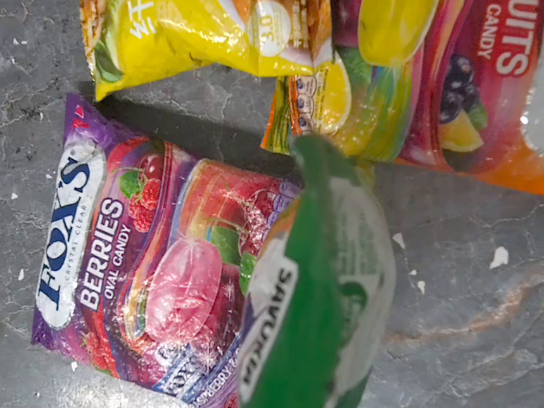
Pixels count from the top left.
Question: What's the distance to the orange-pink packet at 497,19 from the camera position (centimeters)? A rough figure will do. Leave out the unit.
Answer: 18

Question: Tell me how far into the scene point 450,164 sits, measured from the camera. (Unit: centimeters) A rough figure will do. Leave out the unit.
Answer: 19

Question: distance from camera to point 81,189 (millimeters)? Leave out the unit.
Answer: 211

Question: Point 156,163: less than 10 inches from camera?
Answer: Yes.

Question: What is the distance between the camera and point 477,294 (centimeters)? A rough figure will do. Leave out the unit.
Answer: 21

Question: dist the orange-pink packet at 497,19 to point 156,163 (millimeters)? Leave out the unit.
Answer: 156

